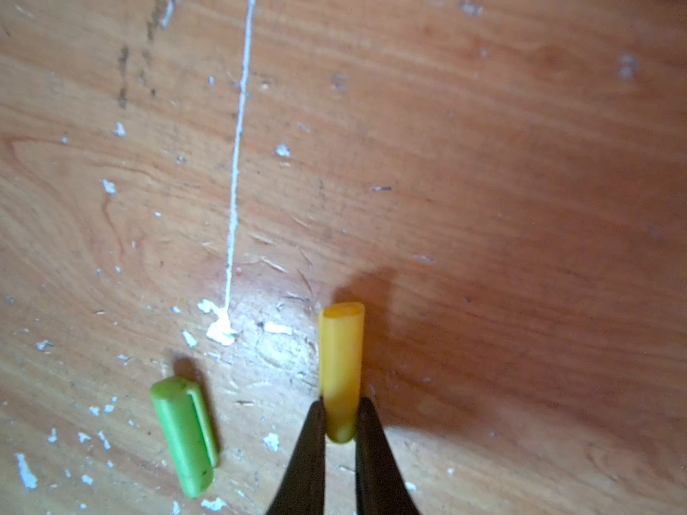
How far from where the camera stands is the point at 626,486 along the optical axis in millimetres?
88

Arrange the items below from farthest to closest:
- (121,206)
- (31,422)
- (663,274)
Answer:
1. (31,422)
2. (121,206)
3. (663,274)

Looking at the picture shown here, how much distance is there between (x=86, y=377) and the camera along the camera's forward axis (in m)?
0.119

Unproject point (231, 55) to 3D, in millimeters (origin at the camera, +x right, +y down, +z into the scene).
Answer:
(-31, -53, 79)

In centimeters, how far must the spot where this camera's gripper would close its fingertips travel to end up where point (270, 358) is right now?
2.8

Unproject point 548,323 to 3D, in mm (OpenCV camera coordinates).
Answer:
(57, 17, 81)

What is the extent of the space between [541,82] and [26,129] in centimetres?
15.8

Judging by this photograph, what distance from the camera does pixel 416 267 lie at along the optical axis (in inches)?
3.29

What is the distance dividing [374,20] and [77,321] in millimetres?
143

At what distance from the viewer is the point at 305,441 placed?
0.074 metres

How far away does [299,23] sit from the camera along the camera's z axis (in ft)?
0.242

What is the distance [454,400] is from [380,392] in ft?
0.075

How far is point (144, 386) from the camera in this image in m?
0.114

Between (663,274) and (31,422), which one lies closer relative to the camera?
(663,274)

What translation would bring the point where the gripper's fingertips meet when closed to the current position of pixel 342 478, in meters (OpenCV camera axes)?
(0.001, 0.027, 0.011)

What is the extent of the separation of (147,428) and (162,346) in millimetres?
39

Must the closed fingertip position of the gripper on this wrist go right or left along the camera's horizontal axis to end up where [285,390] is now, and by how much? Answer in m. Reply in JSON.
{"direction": "left", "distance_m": 0.019}

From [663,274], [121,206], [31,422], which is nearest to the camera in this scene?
[663,274]

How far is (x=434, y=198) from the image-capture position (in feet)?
0.257

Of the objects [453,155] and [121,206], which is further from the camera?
[121,206]

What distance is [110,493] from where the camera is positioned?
0.439 ft

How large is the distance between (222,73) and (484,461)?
137 mm

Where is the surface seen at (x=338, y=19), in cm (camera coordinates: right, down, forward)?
(-0.1, -5.7, 7.2)

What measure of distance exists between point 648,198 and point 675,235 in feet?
0.036

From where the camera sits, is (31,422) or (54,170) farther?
(31,422)

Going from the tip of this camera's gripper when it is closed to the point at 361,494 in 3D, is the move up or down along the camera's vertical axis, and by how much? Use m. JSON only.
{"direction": "down", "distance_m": 0.017}

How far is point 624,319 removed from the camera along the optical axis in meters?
0.077
